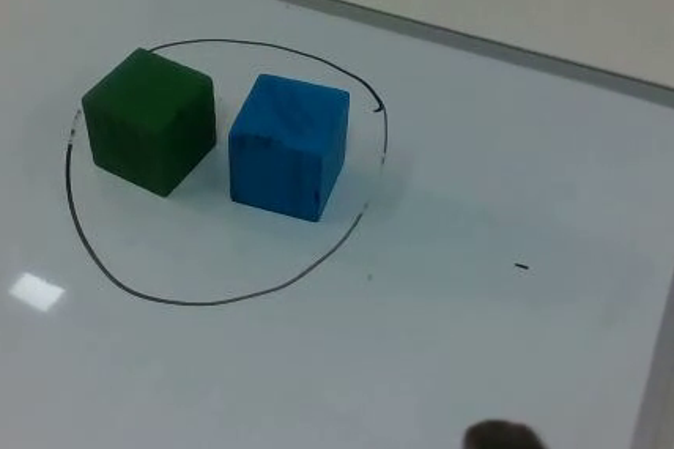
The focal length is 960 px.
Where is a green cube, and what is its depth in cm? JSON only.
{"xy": [150, 122], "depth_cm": 48.1}
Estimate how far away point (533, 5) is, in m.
0.639
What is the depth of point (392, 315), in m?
0.464
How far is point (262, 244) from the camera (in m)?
0.493
